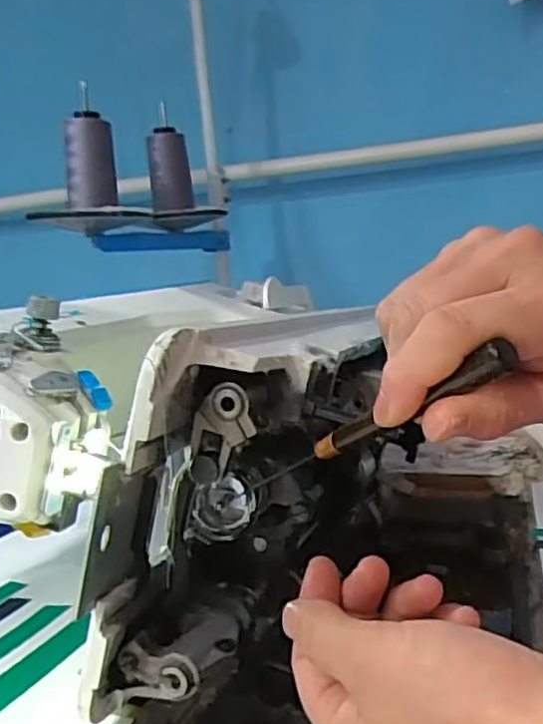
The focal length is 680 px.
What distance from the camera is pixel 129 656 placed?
30.4cm

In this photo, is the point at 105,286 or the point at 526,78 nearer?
the point at 526,78

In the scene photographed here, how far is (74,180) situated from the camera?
682mm

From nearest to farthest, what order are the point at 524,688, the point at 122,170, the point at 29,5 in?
the point at 524,688 < the point at 29,5 < the point at 122,170

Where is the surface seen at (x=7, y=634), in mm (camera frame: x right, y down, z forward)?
(-153, 158, 401)

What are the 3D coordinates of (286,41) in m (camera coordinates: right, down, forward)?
(0.023, -0.498, 1.038)

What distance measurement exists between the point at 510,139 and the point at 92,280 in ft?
2.590

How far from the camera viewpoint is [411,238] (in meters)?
1.082

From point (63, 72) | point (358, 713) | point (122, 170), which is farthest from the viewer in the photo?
point (122, 170)

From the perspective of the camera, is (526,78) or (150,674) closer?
(150,674)

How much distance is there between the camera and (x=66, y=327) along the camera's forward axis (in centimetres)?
46.6

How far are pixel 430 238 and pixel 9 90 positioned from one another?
0.712m

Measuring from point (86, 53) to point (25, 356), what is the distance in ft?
2.647

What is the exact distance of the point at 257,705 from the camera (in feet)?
1.301

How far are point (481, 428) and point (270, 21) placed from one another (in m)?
0.994

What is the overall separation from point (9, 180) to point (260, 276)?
0.486 metres

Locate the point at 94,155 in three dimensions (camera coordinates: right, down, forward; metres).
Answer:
(-0.180, -0.210, 0.684)

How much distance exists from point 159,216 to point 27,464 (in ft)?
1.567

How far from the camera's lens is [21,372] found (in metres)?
0.364

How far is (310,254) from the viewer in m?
1.107

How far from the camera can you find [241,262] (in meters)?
1.109

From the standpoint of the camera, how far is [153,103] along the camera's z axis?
3.485 ft

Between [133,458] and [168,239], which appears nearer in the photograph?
[133,458]
